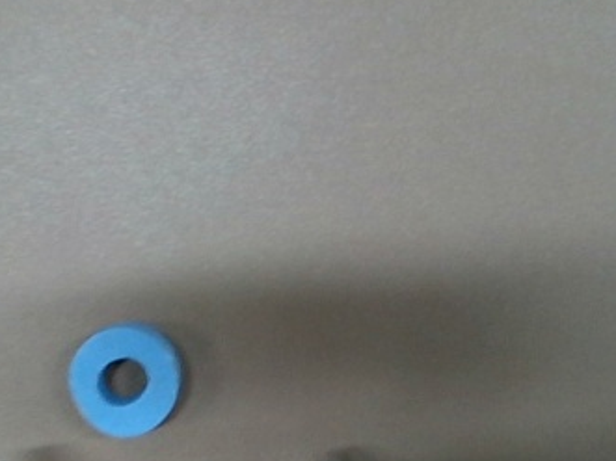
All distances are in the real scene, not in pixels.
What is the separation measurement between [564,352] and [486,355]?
0.059 ft

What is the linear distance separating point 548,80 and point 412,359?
7.2cm

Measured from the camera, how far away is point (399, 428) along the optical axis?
174 millimetres

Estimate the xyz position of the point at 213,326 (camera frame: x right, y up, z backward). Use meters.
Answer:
(-0.023, -0.023, -0.169)

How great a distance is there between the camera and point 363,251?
0.17m

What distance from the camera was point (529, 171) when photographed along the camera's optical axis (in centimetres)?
17.6

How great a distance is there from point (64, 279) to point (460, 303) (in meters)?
0.09

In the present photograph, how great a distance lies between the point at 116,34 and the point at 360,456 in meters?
0.12

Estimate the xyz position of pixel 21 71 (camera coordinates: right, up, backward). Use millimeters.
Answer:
(-68, 38, -163)

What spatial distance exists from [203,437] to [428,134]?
8.9cm

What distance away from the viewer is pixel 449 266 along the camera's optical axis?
174 millimetres

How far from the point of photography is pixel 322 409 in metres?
0.17

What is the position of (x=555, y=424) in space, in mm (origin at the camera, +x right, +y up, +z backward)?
(57, -45, -178)

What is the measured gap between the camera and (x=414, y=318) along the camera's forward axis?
174 millimetres

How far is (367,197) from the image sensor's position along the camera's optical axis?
17.2 cm

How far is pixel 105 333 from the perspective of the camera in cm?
16.0

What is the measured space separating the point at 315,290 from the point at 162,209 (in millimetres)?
41

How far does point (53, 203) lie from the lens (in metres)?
0.17
